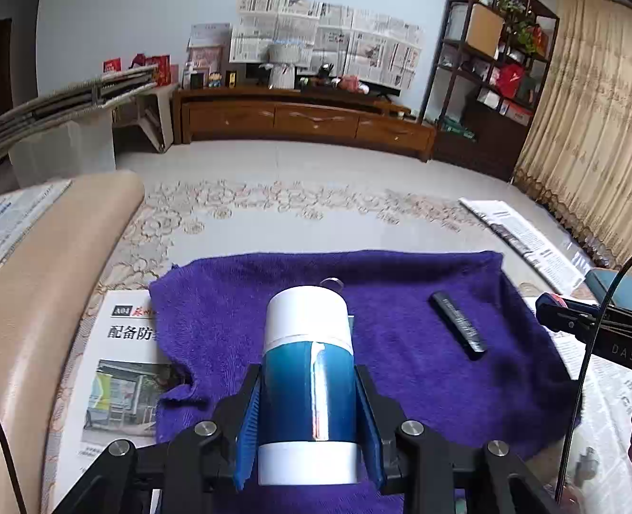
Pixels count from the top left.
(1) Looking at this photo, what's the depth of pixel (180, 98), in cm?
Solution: 153.8
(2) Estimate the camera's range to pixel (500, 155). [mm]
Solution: 2172
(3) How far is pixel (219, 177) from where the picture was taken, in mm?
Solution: 1368
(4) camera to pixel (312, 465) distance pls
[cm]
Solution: 6.7
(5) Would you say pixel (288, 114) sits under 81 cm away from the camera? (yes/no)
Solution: No
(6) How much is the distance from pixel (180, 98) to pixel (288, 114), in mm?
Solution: 713
